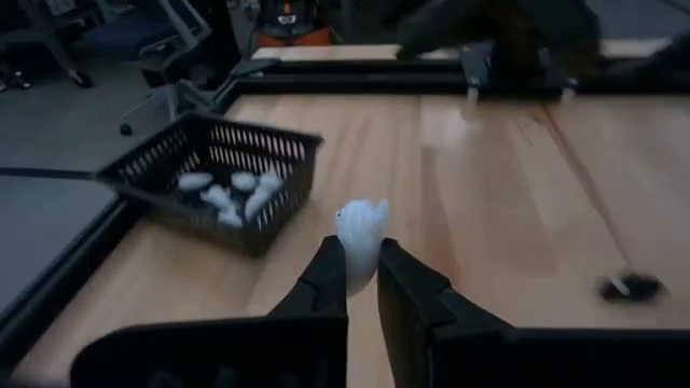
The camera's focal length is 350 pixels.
<question>what is the distance from camera to point (91, 142) minus the distance to point (171, 281)
Use meters. Use a full sentence.</question>
<answer>The front-to-back separation from point (171, 281) back to point (91, 142) is 1.815 m.</answer>
<question>Is it point (359, 134) or the white trinket seen at (361, 229) that's closer to the camera? Use a full sentence.</question>
<answer>Point (359, 134) and the white trinket seen at (361, 229) differ in depth, and the closer of them is the white trinket seen at (361, 229).</answer>
<question>What is the direct line distance between point (421, 217) and the white trinket seen at (361, 229), in meters? Use a full sentence.</question>
<answer>distance from point (421, 217) to the white trinket seen at (361, 229) is roughly 0.191 m</answer>
<question>Say whether point (421, 217) is located less than 0.21 m from the camera that shot this. True or false?</question>
<answer>false</answer>
<question>How far from the camera would you say point (59, 108) is, in meters? Use a full sentence.</question>
<answer>From the viewpoint of this photo, point (59, 108) is 2.479 m away.</answer>
<question>From where this photo was taken, how far away is point (27, 191), in meters? Use a full sentence.</question>
<answer>From the look of it, point (27, 191) is 1.746 m from the camera.</answer>
